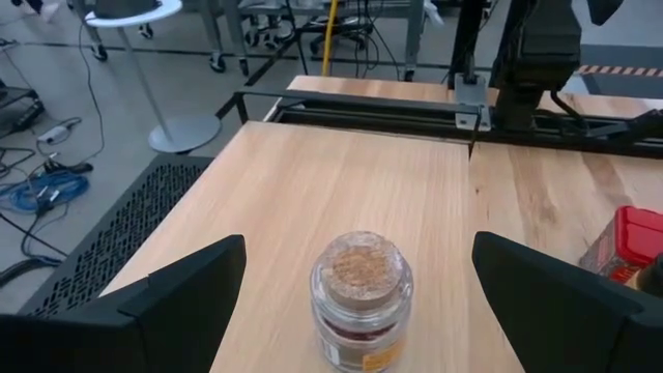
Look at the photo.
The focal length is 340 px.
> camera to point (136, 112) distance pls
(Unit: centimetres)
209.7
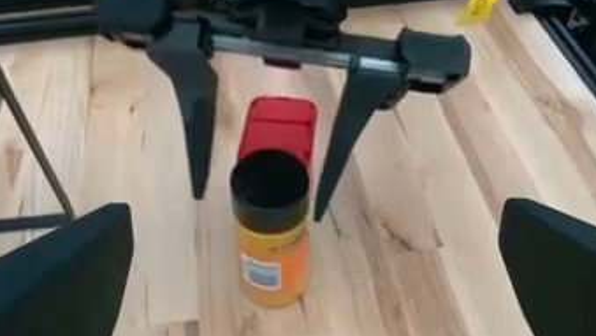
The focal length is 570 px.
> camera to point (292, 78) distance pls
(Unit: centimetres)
53.0
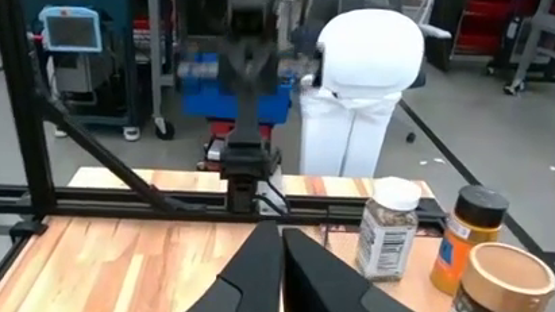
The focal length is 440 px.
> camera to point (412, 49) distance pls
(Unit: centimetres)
179.9
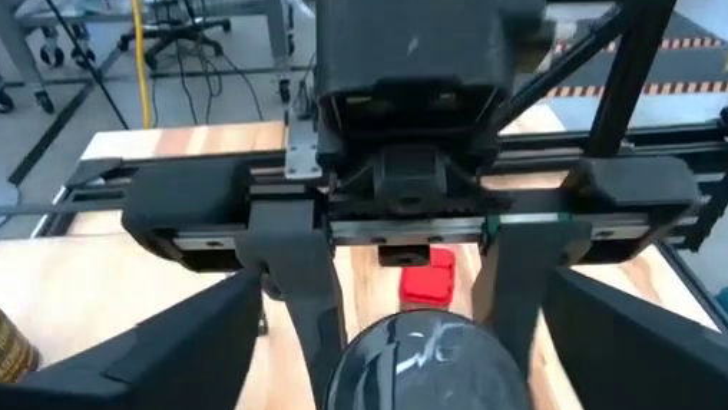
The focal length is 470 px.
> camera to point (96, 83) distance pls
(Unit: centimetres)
246.1
